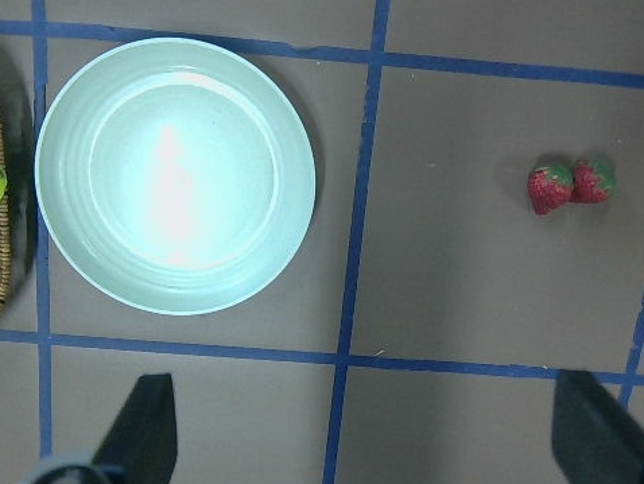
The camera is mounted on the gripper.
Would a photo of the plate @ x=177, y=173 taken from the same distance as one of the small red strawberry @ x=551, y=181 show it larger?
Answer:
Yes.
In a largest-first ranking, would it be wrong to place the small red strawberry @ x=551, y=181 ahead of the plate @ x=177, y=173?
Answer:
Yes.
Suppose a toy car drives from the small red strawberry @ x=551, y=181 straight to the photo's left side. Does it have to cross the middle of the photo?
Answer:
Yes.
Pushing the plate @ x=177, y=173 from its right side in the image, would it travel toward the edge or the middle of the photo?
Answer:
The edge.
